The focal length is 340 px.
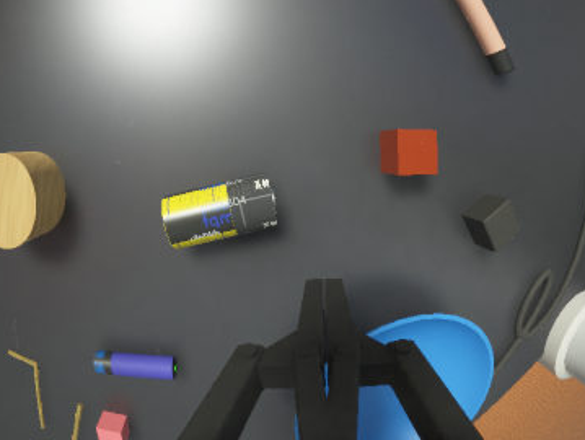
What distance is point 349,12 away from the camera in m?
0.158

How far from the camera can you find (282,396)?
19.7cm

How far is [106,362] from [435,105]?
241 millimetres

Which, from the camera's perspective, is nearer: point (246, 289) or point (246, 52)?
point (246, 52)

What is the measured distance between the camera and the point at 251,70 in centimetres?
15.8

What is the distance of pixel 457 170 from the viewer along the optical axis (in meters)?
0.184

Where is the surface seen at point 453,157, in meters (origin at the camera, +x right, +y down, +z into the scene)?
(0.095, -0.038, 0.182)

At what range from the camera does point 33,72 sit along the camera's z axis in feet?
0.456

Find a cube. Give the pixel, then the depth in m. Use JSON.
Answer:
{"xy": [113, 431], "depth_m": 0.168}

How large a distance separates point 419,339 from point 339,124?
0.142 m

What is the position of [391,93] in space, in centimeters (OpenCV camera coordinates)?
(5.3, -6.9, 17.0)

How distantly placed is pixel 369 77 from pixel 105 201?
15.4 centimetres

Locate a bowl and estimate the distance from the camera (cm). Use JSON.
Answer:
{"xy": [385, 414], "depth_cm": 20.9}

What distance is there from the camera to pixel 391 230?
18.5cm

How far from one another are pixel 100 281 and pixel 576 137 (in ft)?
1.134

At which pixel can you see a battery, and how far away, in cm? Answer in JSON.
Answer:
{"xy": [219, 211], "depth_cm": 14.4}

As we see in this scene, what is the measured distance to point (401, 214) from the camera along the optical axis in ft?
0.603

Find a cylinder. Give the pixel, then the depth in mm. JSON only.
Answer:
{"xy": [18, 198], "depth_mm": 124}

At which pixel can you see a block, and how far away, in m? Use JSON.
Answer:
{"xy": [408, 152], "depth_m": 0.154}

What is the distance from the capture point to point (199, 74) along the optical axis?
0.508 ft

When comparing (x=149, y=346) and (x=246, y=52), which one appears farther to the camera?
(x=149, y=346)
